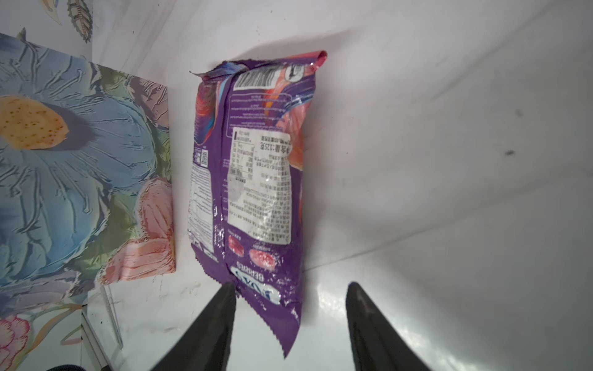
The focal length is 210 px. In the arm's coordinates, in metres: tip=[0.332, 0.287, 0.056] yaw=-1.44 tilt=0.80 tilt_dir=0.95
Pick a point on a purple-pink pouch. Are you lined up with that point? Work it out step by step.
Purple-pink pouch: at (254, 95)
Where the gripper would land if it went straight down: (326, 266)
Gap right in the image ≈ -0.027 m
Gap up in the image ≈ 0.094 m
Image right, in the arm's axes = (cos(yaw), sin(yaw)) = (cos(-1.44), sin(-1.44)) = (0.130, -0.991)
Image up, in the arm's axes = (-sin(yaw), cos(yaw)) = (0.991, 0.130)
Move = gap right × image right + gap up × image up = -0.027 × (0.130, -0.991) + 0.094 × (0.991, 0.130) = (0.090, 0.039) m
New position = tip + move = (0.332, 0.287) + (0.090, 0.039) = (0.422, 0.326) m
Distance to move = √(0.090² + 0.039²) = 0.098 m
Lined up (within 0.02 m)? 0.098 ≥ 0.02, so no
